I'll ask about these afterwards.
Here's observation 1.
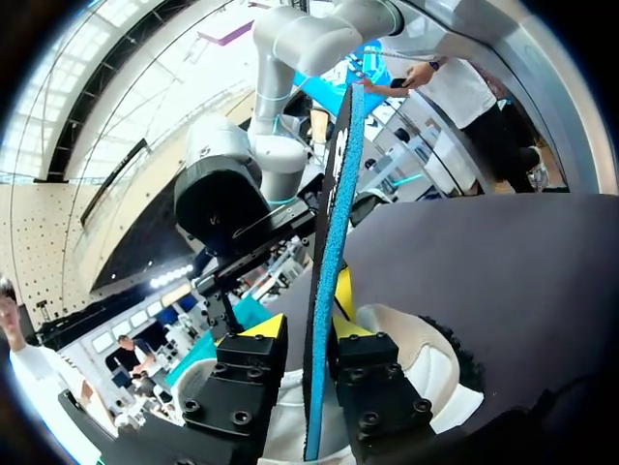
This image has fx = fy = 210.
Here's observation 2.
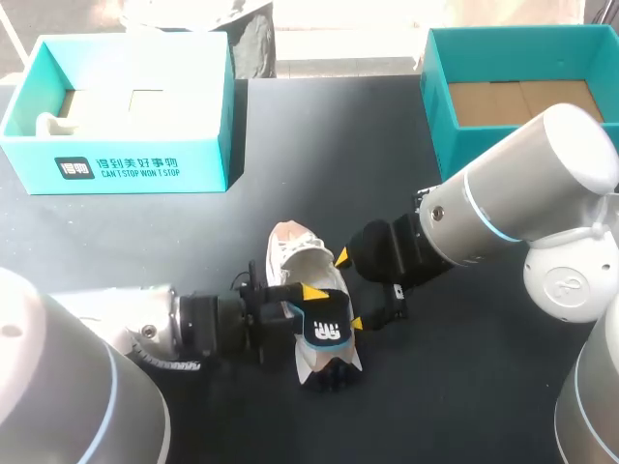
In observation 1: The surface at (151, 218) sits 4.93 m from the camera.
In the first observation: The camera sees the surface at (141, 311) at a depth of 4.56 m.
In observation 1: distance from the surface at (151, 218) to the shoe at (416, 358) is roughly 6.89 m
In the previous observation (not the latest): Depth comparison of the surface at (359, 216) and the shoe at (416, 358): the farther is the surface at (359, 216).
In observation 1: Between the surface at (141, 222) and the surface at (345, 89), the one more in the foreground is the surface at (345, 89).
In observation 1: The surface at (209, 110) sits 4.43 m from the camera.
